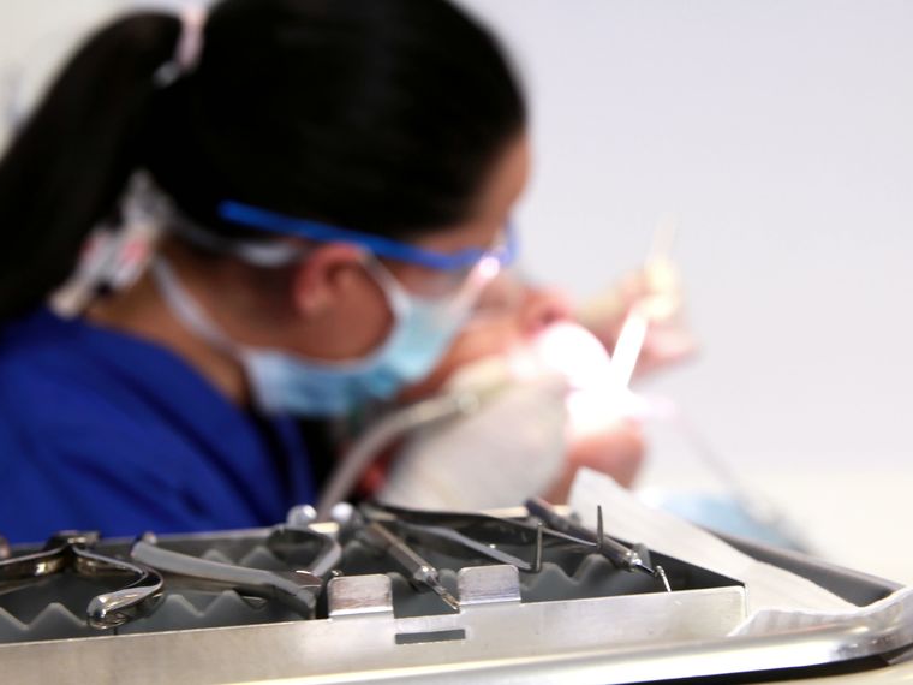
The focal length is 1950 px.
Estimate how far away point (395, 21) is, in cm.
102.7
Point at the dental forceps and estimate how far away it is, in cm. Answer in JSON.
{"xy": [40, 565], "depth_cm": 62.7}
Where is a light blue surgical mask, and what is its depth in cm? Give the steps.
Pixel: (323, 375)
Edges: (171, 310), (457, 333)
Size in the image = √((457 - 171)² + (333 - 310)²) = 287 px
Physical size ≈ 16.2 cm
Depth = focal length × physical size / size in the image = 1950 × 16.2 / 287 = 110.1 cm
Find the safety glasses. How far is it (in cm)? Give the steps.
Pixel: (369, 240)
Edges: (221, 216), (512, 261)
Size in the image = √((512 - 221)² + (261 - 216)²) = 294 px
Physical size ≈ 15.9 cm
Depth = focal length × physical size / size in the image = 1950 × 15.9 / 294 = 105.5 cm
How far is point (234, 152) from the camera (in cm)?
103.4
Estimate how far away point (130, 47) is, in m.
1.08
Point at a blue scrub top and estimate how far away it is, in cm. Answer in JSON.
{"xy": [91, 446], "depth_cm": 97.2}
